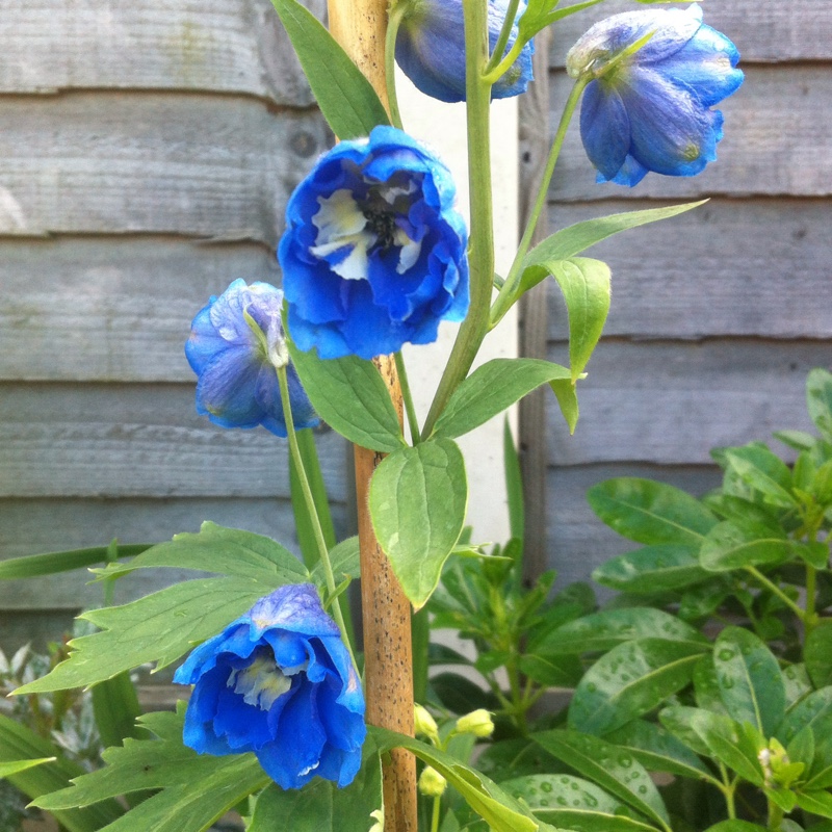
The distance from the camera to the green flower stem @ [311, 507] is thirty-two centimetres.
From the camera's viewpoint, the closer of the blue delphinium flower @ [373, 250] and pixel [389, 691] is the blue delphinium flower @ [373, 250].
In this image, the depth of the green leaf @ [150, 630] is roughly thirty-three centimetres.
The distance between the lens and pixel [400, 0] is thirty-two centimetres.
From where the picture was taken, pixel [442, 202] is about twenty-seven centimetres away.
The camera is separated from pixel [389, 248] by twenty-nine centimetres.
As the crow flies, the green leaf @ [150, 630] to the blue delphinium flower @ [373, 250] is thirteen centimetres.
